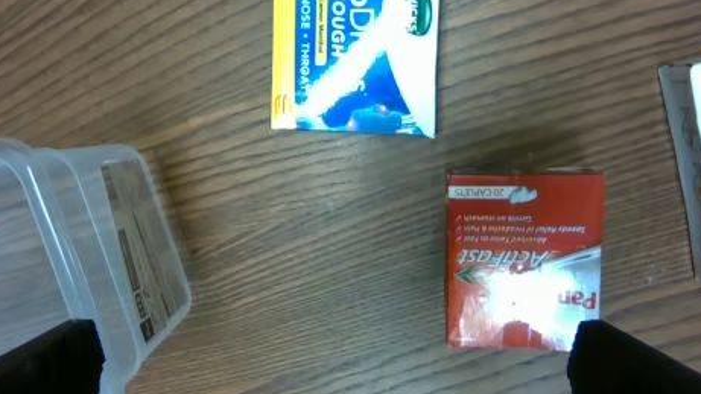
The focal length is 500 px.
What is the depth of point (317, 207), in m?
0.28
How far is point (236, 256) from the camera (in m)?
0.29
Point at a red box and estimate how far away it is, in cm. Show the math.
Pixel: (523, 216)
Opposite edges: (523, 347), (526, 175)
Apparent size = √((526 - 523)² + (347 - 175)²) = 172 px
True size ≈ 8.3 cm
Depth = focal length · true size / apparent size = 500 · 8.3 / 172 = 24.1 cm
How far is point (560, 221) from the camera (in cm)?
22.6
